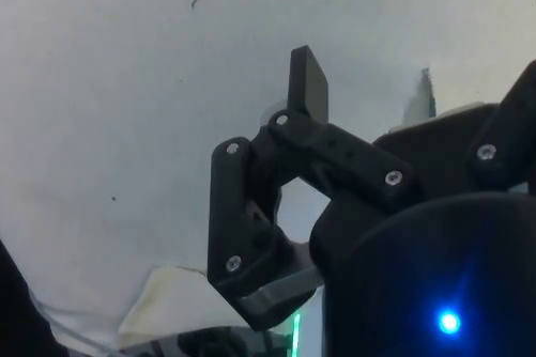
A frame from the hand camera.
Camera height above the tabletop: 0.362 m
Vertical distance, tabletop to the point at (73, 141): 0.000 m
